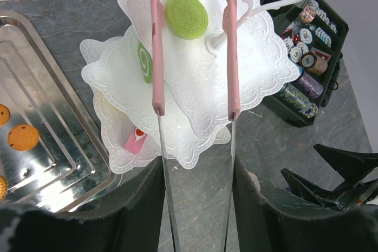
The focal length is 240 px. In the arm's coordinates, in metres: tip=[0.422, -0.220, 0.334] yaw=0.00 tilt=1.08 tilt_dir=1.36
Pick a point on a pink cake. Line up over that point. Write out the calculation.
Pink cake: pixel (136, 140)
Spot straight below the gripper: (139, 165)
Gap right in the picture ≈ -0.012 m
Gap up in the picture ≈ 0.043 m
Picture right, in the arm's axes = (cos(yaw), sin(yaw)) = (cos(0.00), sin(0.00)) = (1.000, 0.000)
Picture up, in the arm's axes = (-sin(yaw), cos(yaw)) = (0.000, 1.000)
Move = gap right · picture right + gap up · picture up = -0.012 · (1.000, 0.000) + 0.043 · (0.000, 1.000) = (-0.012, 0.043) m
Target = tip + move = (0.422, -0.220) + (-0.012, 0.043) = (0.410, -0.177) m
Length of the move = √((-0.012)² + 0.043²) = 0.045 m
Lined up before the move (within 0.02 m)? 0.045 ≥ 0.02, so no
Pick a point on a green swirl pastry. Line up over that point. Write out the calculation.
Green swirl pastry: pixel (145, 62)
Spot straight below the gripper: (139, 165)
Gap right in the picture ≈ -0.014 m, after correcting for the viewing angle (in raw pixels, the point is right of the landing spot)
Gap up in the picture ≈ 0.137 m
Picture right, in the arm's axes = (cos(yaw), sin(yaw)) = (cos(0.00), sin(0.00)) = (1.000, 0.000)
Picture up, in the arm's axes = (-sin(yaw), cos(yaw)) = (0.000, 1.000)
Move = gap right · picture right + gap up · picture up = -0.014 · (1.000, 0.000) + 0.137 · (0.000, 1.000) = (-0.014, 0.137) m
Target = tip + move = (0.422, -0.220) + (-0.014, 0.137) = (0.408, -0.083) m
Length of the move = √((-0.014)² + 0.137²) = 0.138 m
Lined up before the move (within 0.02 m)? 0.138 ≥ 0.02, so no
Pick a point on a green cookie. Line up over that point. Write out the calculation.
Green cookie: pixel (186, 18)
Spot straight below the gripper: (139, 165)
Gap right in the picture ≈ 0.009 m
Gap up in the picture ≈ 0.137 m
Picture right, in the arm's axes = (cos(yaw), sin(yaw)) = (cos(0.00), sin(0.00)) = (1.000, 0.000)
Picture up, in the arm's axes = (-sin(yaw), cos(yaw)) = (0.000, 1.000)
Move = gap right · picture right + gap up · picture up = 0.009 · (1.000, 0.000) + 0.137 · (0.000, 1.000) = (0.009, 0.137) m
Target = tip + move = (0.422, -0.220) + (0.009, 0.137) = (0.431, -0.083) m
Length of the move = √(0.009² + 0.137²) = 0.137 m
Lined up before the move (within 0.02 m)? 0.137 ≥ 0.02, so no
